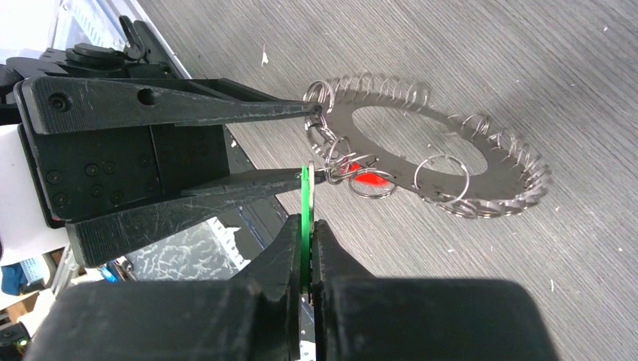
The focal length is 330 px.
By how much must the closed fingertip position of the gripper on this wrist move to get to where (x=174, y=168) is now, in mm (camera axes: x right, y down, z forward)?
(-73, -27, 27)

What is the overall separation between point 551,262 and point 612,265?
3.5cm

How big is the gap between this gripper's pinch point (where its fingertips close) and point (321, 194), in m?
0.20

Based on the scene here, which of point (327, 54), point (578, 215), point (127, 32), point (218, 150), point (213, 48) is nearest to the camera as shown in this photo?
point (218, 150)

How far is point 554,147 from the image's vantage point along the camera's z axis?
0.23 meters

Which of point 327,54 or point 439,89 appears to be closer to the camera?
point 439,89

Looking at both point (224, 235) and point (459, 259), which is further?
point (224, 235)

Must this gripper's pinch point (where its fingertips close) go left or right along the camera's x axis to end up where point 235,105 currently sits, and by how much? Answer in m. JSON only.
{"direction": "left", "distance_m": 0.034}

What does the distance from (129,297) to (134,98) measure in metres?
0.13

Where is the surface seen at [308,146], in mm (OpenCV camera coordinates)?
(-7, -40, 344)

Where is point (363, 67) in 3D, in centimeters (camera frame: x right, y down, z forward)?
(4.3, -10.6, 29.4)

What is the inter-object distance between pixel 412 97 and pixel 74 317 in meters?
0.28

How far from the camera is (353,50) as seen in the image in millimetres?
296

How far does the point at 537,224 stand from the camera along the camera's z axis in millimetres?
247

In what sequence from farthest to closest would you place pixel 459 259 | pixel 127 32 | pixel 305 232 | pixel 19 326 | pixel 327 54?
pixel 19 326 → pixel 127 32 → pixel 327 54 → pixel 459 259 → pixel 305 232

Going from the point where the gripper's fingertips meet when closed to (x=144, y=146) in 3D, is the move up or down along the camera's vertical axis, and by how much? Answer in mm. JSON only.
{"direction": "up", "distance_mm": 38}

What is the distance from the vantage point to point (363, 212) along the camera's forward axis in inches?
12.83

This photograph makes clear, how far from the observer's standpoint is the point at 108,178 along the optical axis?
5.99 inches

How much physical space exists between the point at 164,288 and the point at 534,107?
10.72 inches

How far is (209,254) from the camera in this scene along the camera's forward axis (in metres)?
0.47

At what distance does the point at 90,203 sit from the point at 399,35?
9.92 inches

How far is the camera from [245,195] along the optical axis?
16.2 centimetres

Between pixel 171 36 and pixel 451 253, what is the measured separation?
0.42m

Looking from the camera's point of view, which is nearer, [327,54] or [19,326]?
[327,54]

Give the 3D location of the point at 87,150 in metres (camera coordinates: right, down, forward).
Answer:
(-0.102, -0.015, 0.145)

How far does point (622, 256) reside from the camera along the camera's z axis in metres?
0.22

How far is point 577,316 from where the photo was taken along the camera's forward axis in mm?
245
